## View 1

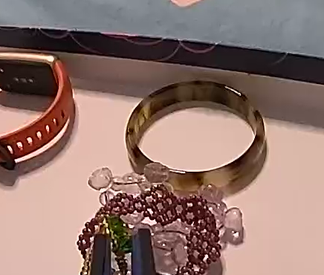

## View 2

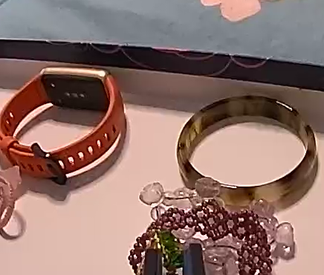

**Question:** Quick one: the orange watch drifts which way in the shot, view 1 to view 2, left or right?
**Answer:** right

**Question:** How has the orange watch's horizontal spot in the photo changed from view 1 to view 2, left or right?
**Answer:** right

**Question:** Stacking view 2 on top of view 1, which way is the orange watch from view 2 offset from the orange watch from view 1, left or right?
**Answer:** right

